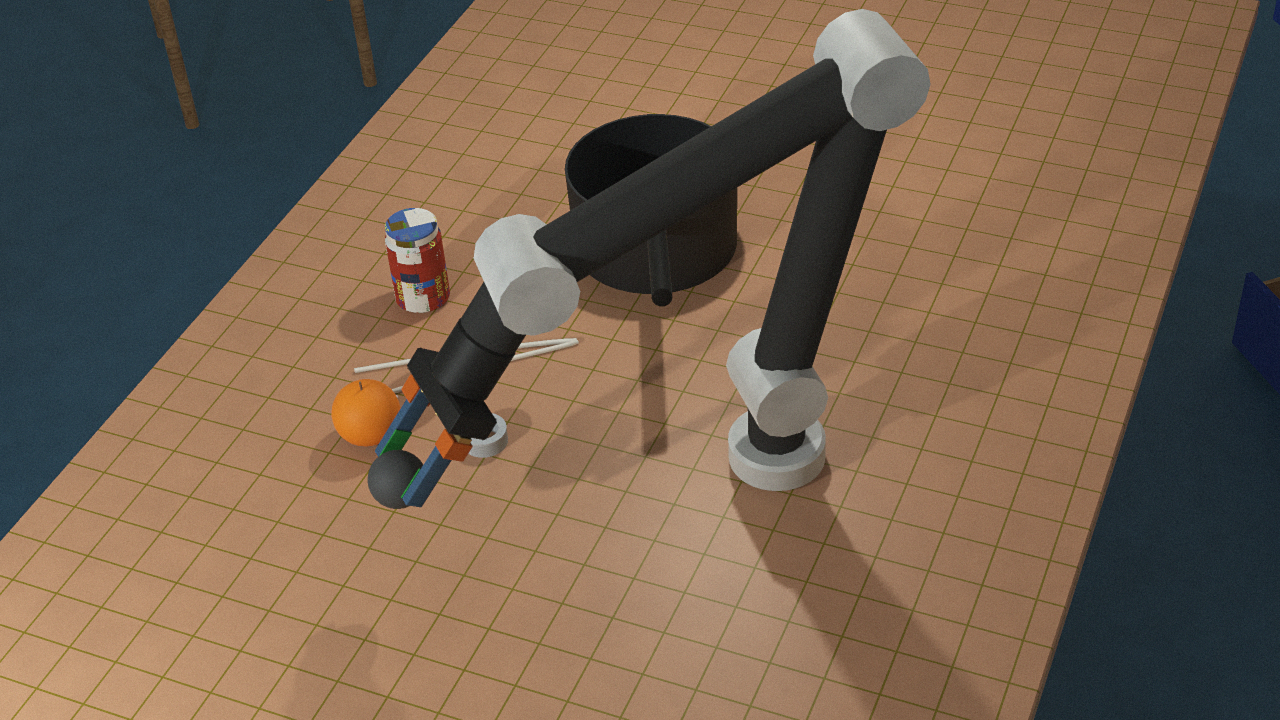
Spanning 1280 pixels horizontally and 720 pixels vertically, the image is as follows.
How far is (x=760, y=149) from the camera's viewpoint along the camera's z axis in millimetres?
1675

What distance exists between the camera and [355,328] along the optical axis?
216.6cm

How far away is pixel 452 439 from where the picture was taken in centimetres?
174.3

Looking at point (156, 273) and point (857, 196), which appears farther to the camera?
point (156, 273)

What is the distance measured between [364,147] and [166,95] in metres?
1.733

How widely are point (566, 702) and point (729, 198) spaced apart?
0.666 meters

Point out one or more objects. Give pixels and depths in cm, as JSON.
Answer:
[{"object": "ball", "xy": [392, 477], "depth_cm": 178.4}]

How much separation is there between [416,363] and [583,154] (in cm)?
53.3

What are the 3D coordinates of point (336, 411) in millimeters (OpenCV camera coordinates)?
(-319, 54, 1988)

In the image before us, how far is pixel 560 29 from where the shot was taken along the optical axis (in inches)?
103.17

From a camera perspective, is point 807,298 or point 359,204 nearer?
point 807,298

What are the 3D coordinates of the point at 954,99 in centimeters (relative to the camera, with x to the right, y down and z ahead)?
(40.6, -33.7, 244.5)

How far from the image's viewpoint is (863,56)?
1.648 meters

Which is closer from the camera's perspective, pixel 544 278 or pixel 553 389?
pixel 544 278

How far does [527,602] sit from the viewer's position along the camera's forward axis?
1.845m

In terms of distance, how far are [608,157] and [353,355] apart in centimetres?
39.7

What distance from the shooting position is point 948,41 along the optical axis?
8.358 feet

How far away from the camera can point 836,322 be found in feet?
6.991
